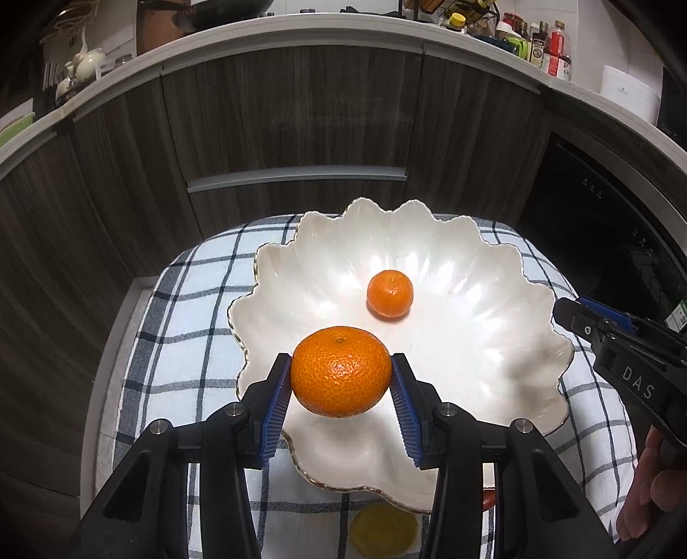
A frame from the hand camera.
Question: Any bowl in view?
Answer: yes

